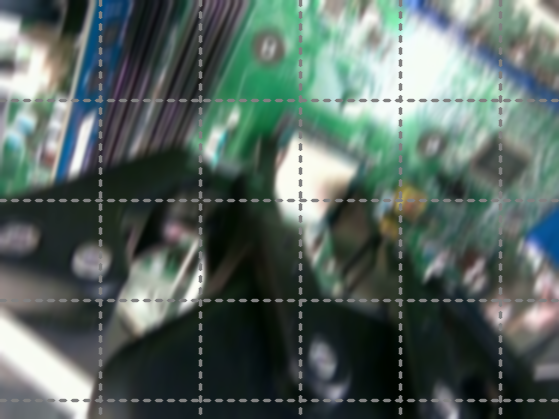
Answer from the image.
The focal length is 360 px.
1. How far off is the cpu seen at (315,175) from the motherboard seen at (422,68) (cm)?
6 cm.
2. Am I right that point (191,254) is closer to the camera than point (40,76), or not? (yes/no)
No.
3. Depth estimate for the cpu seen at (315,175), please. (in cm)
15 cm.
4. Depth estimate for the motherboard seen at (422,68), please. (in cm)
13 cm.
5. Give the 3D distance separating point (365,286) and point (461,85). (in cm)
8 cm.
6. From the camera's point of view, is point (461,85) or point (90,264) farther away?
Point (461,85).
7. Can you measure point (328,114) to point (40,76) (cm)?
10 cm.
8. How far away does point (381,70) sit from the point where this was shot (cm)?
13 cm.
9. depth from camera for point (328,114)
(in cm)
14 cm.
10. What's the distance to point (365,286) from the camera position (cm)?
12 cm.
